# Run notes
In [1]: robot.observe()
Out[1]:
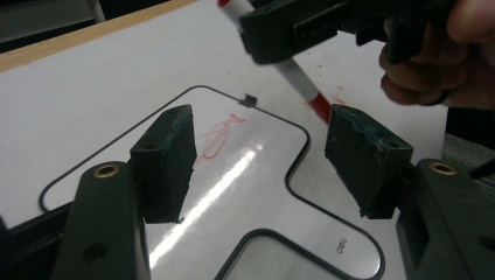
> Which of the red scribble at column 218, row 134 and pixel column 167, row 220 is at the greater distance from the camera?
the red scribble at column 218, row 134
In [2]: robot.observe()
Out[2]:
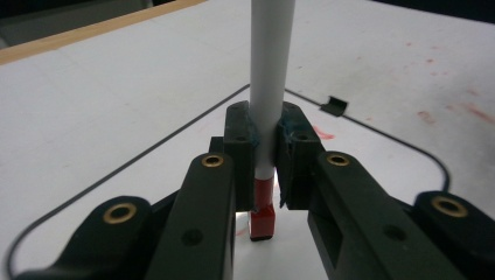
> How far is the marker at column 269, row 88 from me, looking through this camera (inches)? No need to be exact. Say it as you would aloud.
three inches
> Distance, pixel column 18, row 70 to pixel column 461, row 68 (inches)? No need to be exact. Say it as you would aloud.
eighteen inches
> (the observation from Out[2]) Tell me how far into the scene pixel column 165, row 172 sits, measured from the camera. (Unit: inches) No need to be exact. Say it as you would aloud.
six inches
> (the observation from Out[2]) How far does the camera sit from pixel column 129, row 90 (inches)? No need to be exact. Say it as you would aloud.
nine inches
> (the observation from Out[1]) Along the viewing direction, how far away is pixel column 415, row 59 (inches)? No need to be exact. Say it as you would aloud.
six inches
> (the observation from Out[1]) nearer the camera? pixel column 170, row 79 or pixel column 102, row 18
pixel column 170, row 79
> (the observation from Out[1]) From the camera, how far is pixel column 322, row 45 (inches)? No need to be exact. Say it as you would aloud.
seventeen inches
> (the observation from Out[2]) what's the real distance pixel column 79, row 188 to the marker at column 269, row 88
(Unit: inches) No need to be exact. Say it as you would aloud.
five inches
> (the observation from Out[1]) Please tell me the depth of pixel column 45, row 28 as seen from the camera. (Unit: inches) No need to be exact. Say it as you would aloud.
fifty-four inches
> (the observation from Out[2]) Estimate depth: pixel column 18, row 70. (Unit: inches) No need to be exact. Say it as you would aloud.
ten inches
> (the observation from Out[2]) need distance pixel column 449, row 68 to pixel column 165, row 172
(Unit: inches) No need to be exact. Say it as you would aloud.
eleven inches
